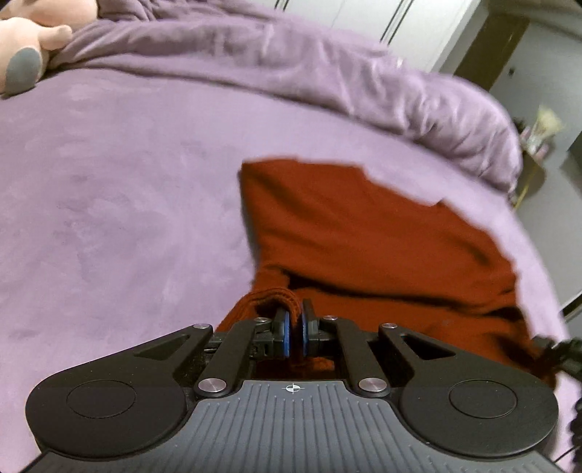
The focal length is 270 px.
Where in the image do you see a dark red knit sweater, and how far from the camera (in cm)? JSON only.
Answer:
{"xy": [364, 237], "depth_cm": 28.8}

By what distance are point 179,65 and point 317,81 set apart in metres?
0.297

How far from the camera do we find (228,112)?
1.339ft

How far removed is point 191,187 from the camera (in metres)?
0.278

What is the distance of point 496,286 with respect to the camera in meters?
0.322

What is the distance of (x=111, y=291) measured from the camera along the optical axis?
17.9 centimetres

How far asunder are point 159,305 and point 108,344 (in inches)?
2.08

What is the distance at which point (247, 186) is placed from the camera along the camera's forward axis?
294 millimetres

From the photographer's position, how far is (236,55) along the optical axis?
47.8 centimetres

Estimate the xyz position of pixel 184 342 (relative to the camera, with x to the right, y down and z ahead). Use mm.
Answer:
(-35, 33, 80)

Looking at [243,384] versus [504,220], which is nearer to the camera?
[243,384]

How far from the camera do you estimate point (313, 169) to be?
13.70 inches

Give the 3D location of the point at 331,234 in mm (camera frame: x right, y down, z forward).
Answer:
(40, -6, 270)

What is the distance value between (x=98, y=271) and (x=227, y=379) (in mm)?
188

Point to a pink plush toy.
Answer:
[33,44]

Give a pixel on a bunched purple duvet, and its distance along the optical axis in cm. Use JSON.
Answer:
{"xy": [327, 73], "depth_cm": 51.7}

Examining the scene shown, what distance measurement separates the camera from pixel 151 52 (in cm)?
42.8

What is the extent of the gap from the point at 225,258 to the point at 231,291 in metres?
0.034

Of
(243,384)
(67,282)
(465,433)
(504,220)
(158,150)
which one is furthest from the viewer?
(504,220)

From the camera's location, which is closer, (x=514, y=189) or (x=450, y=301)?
(x=450, y=301)

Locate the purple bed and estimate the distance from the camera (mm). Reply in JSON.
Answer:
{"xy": [109, 200], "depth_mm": 228}
